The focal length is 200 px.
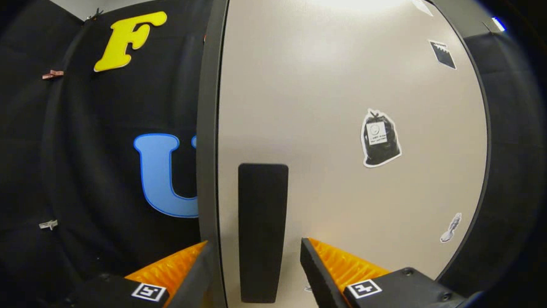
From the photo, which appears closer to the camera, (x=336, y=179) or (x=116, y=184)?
(x=336, y=179)

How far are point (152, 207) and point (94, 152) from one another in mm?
286

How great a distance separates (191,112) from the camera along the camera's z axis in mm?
522

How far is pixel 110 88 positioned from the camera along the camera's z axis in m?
0.440

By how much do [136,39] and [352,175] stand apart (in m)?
0.773

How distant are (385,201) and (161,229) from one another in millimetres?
608

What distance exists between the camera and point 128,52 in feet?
1.465

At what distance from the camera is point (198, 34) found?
520mm

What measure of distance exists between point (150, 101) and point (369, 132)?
1.862ft

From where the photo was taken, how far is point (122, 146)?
0.466 meters

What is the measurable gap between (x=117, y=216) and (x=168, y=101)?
46.3 cm

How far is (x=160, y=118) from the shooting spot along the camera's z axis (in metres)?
0.488

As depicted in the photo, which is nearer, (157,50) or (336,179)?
(336,179)

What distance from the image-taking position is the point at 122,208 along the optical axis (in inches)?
18.52

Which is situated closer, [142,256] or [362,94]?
[362,94]

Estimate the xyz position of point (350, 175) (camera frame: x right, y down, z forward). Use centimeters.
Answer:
(6.1, 2.0, 15.0)

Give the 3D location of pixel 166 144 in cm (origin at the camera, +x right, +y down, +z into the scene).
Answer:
(-29.4, -2.8, 48.9)

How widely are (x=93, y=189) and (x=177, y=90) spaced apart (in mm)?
477

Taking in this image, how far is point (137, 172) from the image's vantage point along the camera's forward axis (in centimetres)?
48.0

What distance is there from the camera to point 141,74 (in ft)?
1.522

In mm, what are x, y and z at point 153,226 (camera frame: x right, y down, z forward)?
(-369, 266, 498)
